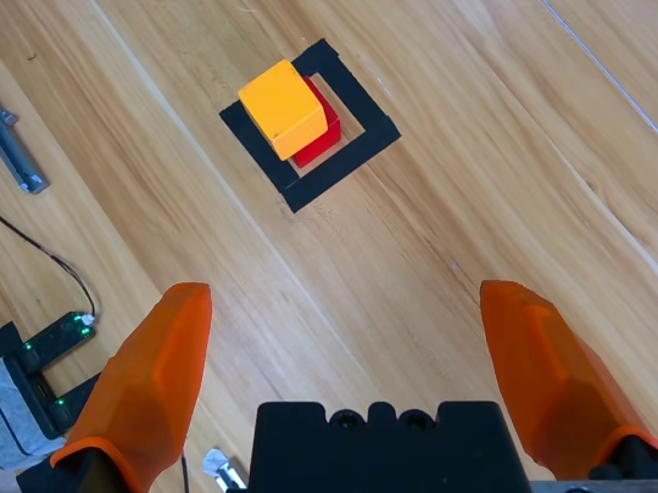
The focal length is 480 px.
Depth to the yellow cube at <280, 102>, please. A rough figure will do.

Approximately 29 centimeters

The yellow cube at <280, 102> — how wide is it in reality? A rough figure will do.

Approximately 4 centimeters

